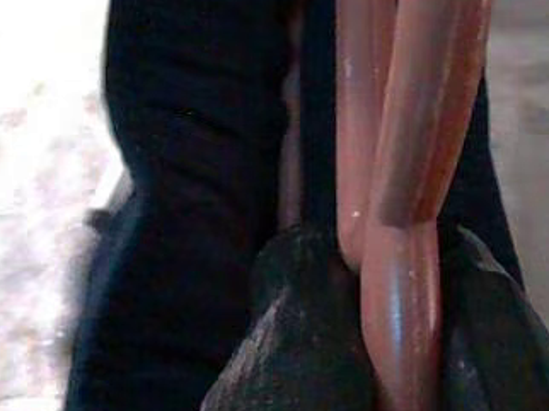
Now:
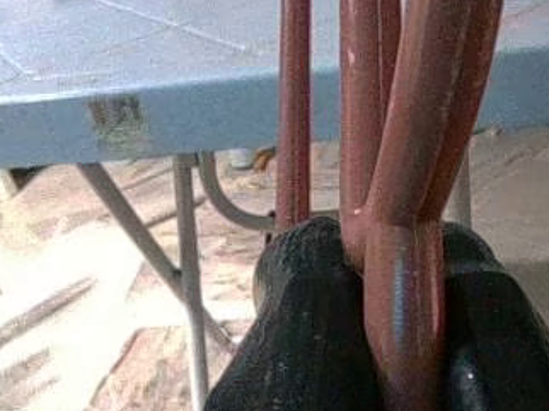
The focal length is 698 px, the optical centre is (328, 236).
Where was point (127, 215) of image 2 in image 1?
out of view
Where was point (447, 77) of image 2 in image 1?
on the gripper
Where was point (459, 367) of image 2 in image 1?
on the gripper
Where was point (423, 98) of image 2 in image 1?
on the gripper
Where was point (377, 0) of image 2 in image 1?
moved
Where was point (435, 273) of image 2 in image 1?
on the gripper
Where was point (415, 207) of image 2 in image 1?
on the gripper
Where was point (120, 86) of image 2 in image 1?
out of view
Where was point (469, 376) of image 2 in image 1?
on the gripper
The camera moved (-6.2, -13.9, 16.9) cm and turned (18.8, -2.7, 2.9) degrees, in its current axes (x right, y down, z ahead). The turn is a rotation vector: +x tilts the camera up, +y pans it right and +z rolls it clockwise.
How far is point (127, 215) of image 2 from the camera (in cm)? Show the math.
In image 1: out of view, so can't triangulate
Depth by eye ≈ 77.7 cm
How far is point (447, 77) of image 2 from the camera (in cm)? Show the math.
In image 1: it moves with the camera, so can't triangulate
Depth by eye ≈ 6.2 cm
